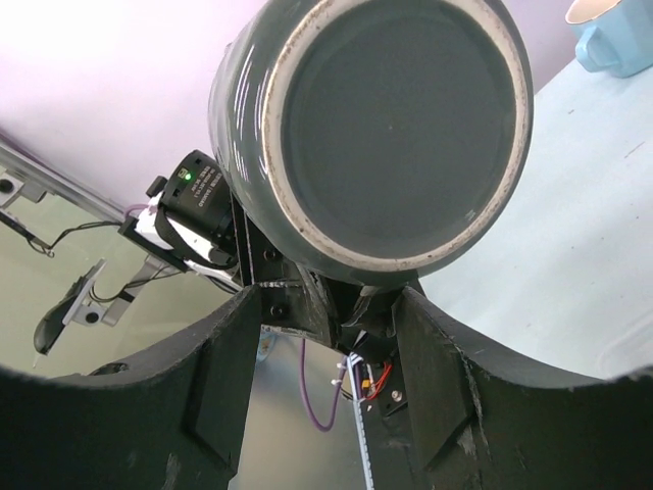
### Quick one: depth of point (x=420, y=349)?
Looks like 10.5 centimeters.

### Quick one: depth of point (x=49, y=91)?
Looks like 63.5 centimeters.

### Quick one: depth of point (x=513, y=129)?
Looks like 10.5 centimeters.

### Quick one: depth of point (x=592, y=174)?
Looks like 48.9 centimeters.

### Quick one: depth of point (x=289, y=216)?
Looks like 9.5 centimeters.

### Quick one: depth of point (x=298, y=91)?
Looks like 8.8 centimeters.

